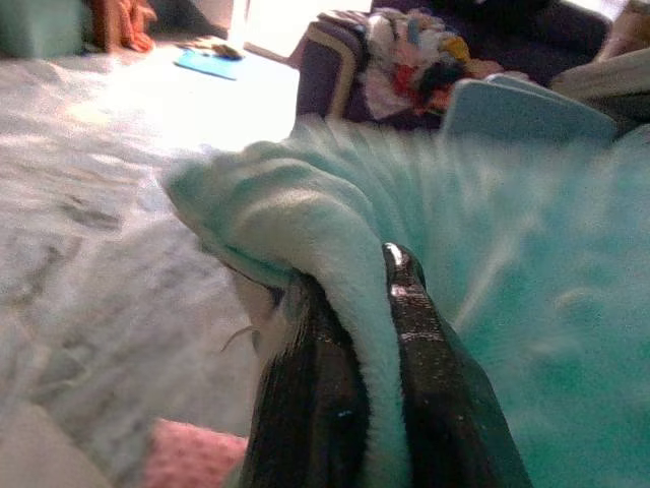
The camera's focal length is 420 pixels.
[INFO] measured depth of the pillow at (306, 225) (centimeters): 7.5
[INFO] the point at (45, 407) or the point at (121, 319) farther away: point at (121, 319)
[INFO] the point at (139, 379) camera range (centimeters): 91.3
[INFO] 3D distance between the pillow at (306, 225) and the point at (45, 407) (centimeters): 100.6
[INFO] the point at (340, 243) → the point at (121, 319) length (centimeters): 108.2
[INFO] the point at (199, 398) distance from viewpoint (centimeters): 91.7
